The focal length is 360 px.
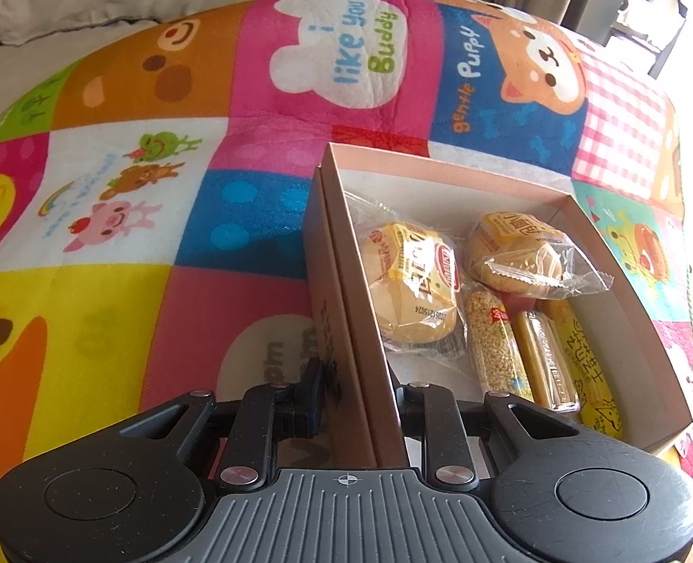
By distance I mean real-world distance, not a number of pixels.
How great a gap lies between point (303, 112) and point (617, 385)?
0.343 metres

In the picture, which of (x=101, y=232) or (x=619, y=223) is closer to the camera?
(x=101, y=232)

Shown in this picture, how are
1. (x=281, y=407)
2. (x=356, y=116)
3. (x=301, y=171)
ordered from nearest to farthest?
(x=281, y=407)
(x=301, y=171)
(x=356, y=116)

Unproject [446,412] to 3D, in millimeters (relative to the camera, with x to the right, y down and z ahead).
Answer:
(24, 31, 81)

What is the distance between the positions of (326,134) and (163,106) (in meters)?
0.159

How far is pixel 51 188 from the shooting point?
9.99 inches

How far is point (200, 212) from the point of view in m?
0.219

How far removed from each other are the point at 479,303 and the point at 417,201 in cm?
7.3

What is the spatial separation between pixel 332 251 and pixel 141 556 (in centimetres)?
12.1

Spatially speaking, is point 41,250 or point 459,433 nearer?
point 459,433

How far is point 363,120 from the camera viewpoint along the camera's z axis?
0.330 m

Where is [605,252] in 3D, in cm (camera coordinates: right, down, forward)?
(18.1, -2.0, 20.8)

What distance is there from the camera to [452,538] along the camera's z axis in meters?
0.044

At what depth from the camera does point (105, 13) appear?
0.620m

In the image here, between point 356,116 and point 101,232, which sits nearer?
point 101,232

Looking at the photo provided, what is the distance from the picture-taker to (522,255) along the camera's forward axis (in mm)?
191

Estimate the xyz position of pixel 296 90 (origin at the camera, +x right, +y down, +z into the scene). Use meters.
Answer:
(-0.047, -0.178, 0.308)

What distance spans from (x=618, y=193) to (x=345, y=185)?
0.442m

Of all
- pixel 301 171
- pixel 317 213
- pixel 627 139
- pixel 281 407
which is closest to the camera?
pixel 281 407

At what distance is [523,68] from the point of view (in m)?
0.316

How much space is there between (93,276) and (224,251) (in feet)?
0.270

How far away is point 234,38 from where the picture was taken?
0.275 metres

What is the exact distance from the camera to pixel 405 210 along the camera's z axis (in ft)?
0.725
